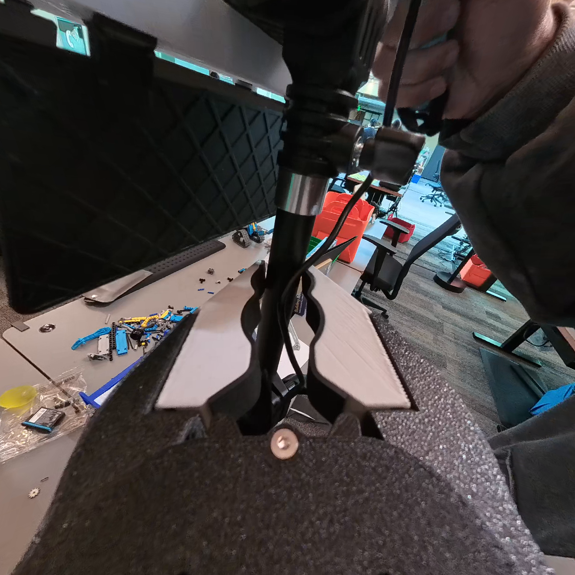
Input: How much distance separates the camera from the spot at (33, 30)?
Output: 49 millimetres
Input: How much distance separates the camera from the spot at (254, 380)?
Output: 71 millimetres
Input: How much distance separates the camera from the spot at (418, 448)?
Output: 54 millimetres
Input: How much distance separates the camera from the spot at (222, 330)?
Output: 86 millimetres
Input: How much distance separates the camera from the spot at (298, 29)?
Output: 72 millimetres
Input: How much distance separates the camera from the spot at (21, 160)?
Output: 55 millimetres
